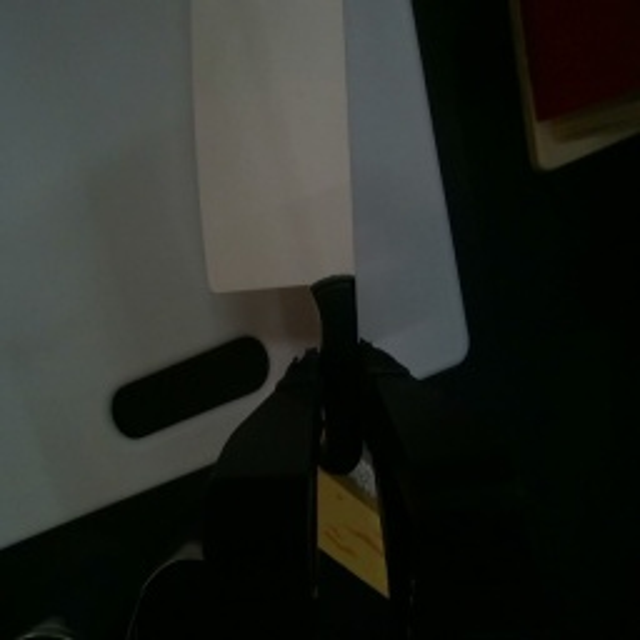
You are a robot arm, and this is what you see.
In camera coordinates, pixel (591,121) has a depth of 16 cm.
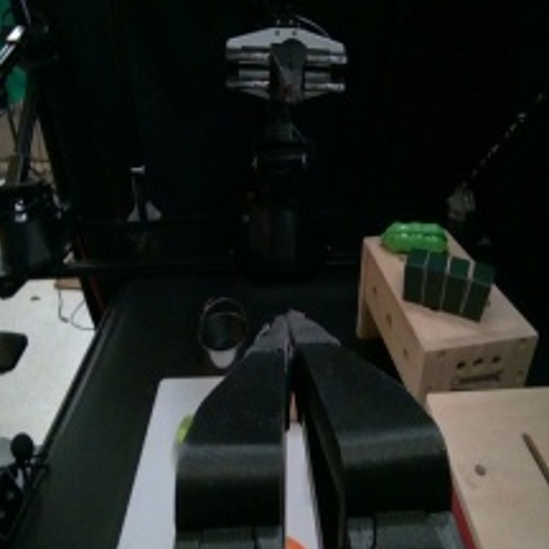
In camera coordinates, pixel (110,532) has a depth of 42 cm.
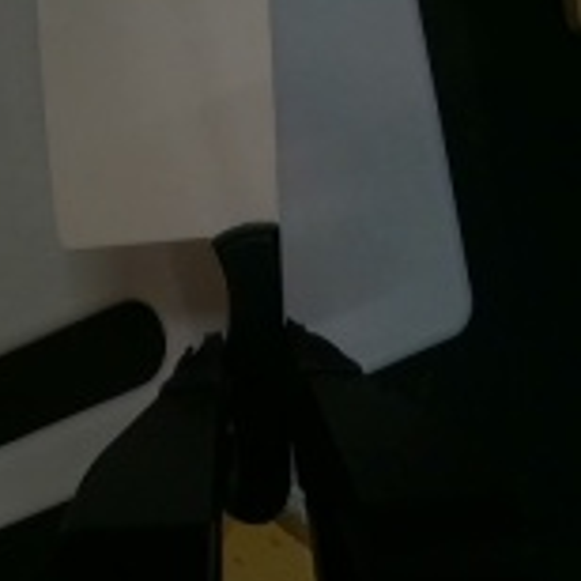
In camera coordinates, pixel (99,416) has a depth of 18 cm.
